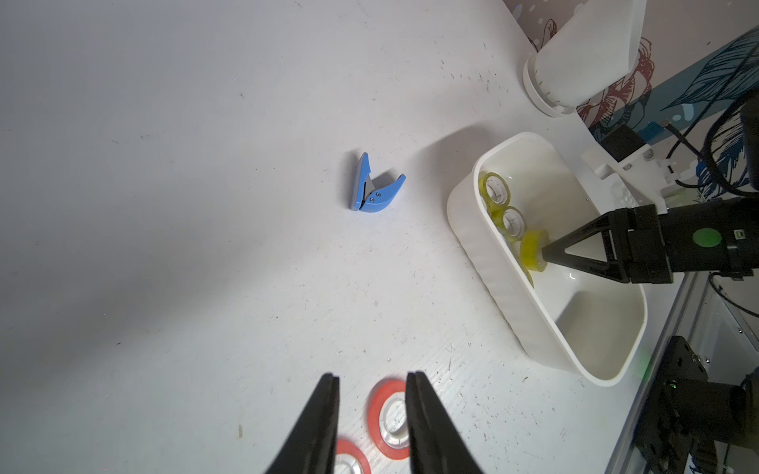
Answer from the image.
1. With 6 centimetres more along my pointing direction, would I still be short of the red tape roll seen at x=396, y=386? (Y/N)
Y
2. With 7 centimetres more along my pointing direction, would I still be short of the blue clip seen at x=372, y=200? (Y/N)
Y
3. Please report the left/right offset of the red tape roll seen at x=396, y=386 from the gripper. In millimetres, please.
right: 20 millimetres
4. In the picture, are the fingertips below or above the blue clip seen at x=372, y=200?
below
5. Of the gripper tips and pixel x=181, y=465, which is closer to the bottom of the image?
pixel x=181, y=465
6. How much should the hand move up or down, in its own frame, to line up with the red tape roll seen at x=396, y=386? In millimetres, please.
down: 137 millimetres
